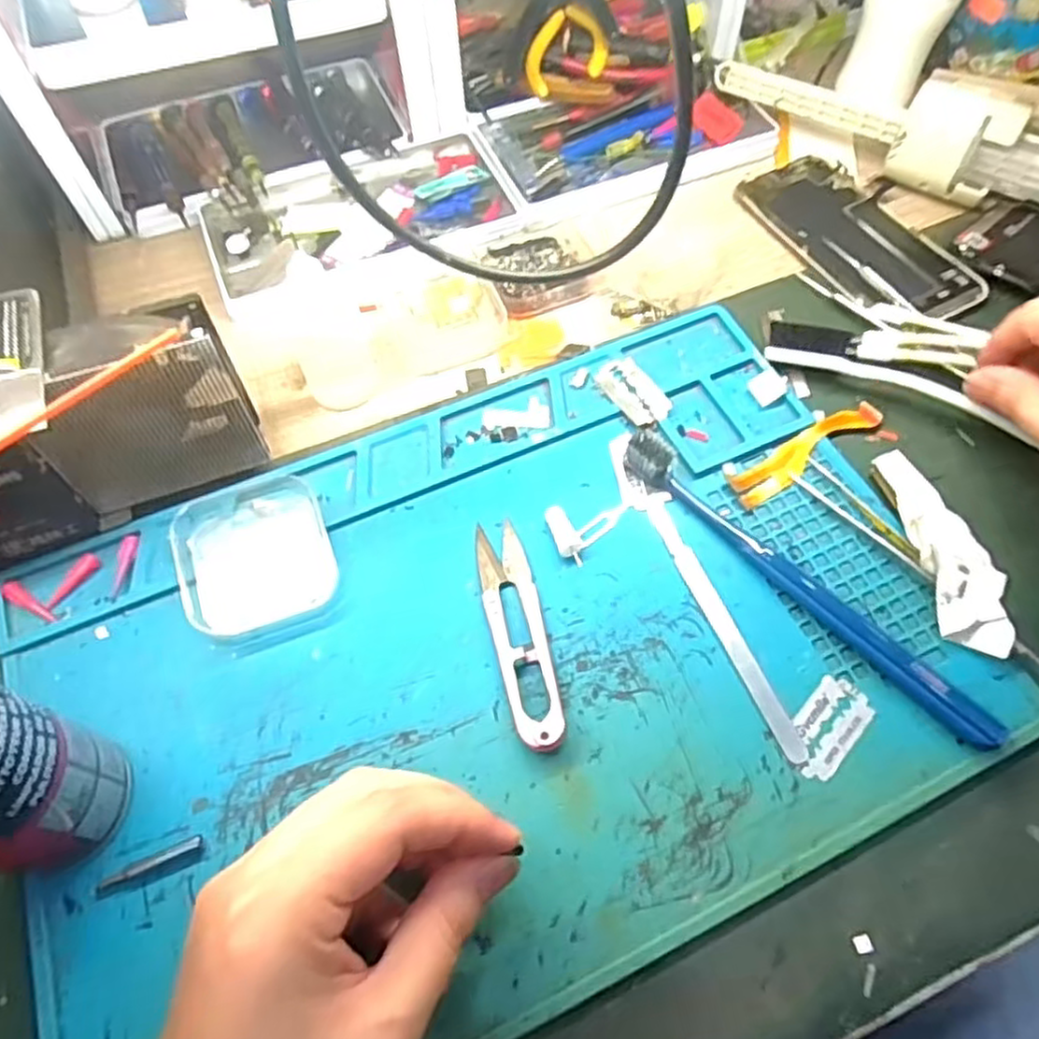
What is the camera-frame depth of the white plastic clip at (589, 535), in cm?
32.3
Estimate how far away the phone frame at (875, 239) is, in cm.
41.3
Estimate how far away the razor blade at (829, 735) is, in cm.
27.7
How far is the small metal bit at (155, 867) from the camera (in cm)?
25.8
